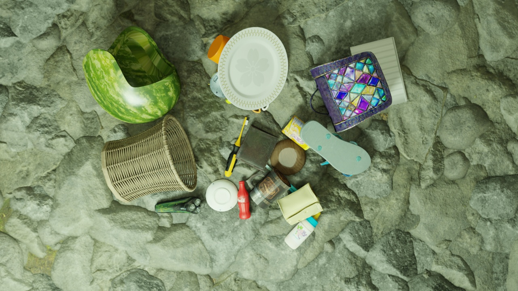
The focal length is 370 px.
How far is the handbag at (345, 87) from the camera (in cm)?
112.1
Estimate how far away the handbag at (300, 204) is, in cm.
114.0
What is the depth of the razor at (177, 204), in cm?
115.2
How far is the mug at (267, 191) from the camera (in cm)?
115.3
